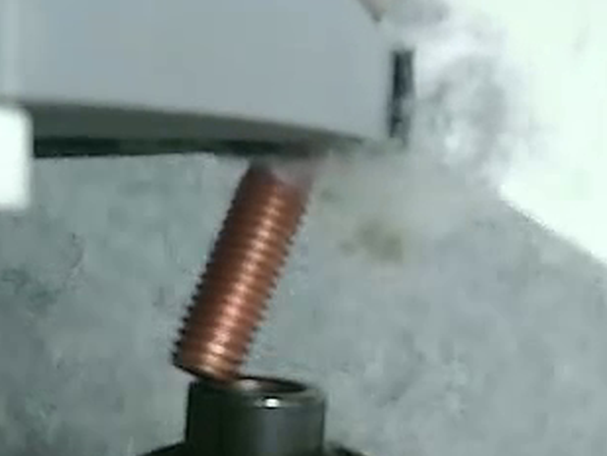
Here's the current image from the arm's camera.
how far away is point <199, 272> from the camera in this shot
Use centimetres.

about 32.7 centimetres

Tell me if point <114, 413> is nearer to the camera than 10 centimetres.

no

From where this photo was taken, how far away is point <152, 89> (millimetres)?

about 72 millimetres

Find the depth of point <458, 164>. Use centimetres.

about 11.2 centimetres

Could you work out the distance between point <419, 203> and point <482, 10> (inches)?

about 14.1 inches

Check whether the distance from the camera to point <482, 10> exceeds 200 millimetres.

yes

